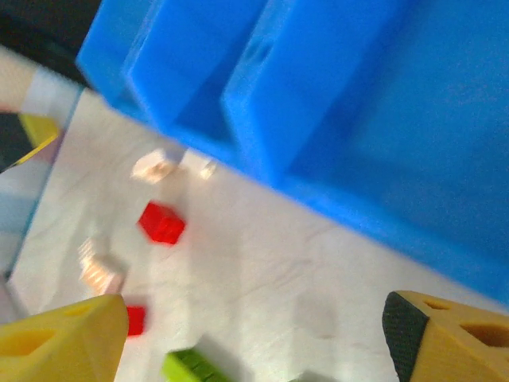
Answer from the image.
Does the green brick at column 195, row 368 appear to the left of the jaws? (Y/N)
Y

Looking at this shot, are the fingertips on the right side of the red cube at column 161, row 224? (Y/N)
Y

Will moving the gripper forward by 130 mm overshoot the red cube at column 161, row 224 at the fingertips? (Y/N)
N

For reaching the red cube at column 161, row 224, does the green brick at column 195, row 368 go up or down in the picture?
up

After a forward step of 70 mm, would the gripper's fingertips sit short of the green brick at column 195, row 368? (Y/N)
Y

